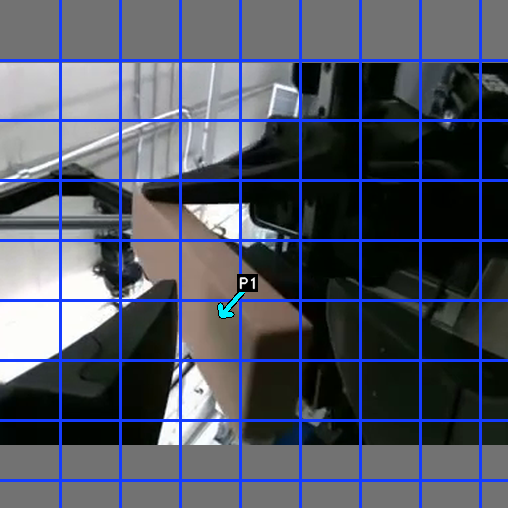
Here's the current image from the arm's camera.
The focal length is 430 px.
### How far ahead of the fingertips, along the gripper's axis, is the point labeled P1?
6 millimetres

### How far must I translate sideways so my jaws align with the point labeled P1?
7 millimetres to the left

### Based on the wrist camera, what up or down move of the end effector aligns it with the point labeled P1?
9 millimetres down

